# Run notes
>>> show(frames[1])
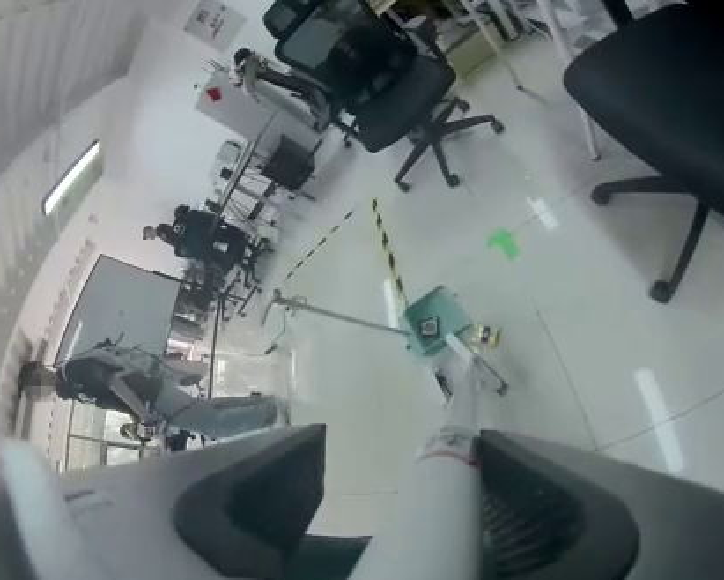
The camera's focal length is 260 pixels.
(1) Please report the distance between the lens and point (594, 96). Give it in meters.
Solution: 0.342 m
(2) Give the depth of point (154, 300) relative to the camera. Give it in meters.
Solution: 2.496 m
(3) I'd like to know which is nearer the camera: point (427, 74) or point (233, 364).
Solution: point (427, 74)
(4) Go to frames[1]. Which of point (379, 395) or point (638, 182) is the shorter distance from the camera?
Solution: point (638, 182)
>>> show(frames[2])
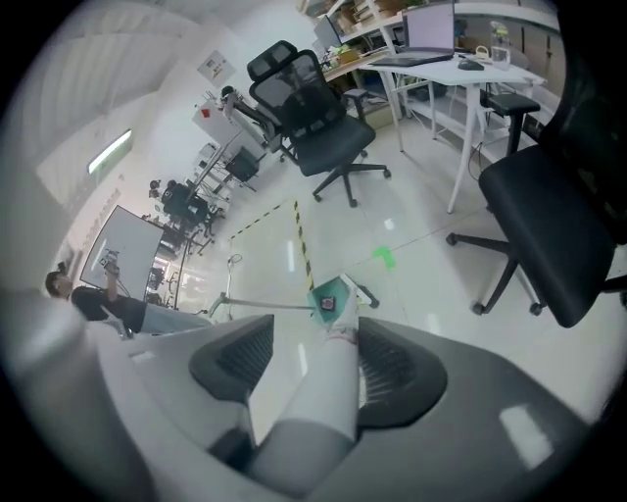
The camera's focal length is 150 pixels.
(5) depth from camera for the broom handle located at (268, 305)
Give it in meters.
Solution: 0.600 m
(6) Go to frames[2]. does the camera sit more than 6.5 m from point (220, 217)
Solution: no
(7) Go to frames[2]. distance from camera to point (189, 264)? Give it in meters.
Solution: 2.937 m
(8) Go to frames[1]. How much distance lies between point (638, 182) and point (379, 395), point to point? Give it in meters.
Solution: 1.333 m
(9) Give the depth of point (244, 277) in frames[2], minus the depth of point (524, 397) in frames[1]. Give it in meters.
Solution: 0.787 m
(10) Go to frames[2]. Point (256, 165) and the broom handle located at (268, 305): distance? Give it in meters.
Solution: 2.919 m
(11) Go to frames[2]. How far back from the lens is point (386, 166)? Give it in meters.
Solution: 1.105 m
